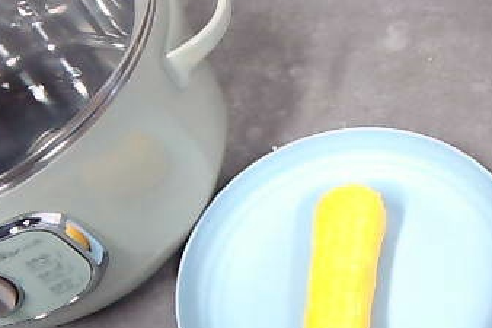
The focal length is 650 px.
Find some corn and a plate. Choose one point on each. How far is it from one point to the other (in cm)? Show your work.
Corn: pixel (350, 212), depth ≈ 36.7 cm
Plate: pixel (453, 293), depth ≈ 36.6 cm
Difference across the image ≈ 7.3 cm
Depth difference = 36.7 − 36.6 = 0.1 cm
Total distance = √(difference across the image² + depth difference²) = √(7.3² + 0.1²) = 7.3 cm
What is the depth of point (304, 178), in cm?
42.2
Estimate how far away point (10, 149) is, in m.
0.46
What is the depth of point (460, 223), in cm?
38.5
